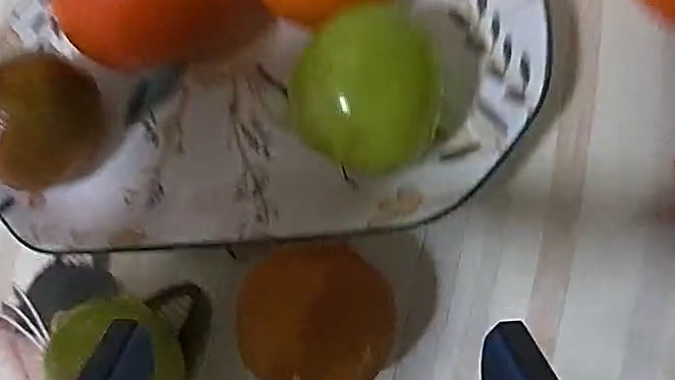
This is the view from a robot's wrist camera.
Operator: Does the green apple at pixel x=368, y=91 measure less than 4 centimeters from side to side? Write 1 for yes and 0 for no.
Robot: 0
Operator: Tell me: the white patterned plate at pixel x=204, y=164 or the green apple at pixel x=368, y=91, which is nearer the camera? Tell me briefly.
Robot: The green apple is closer.
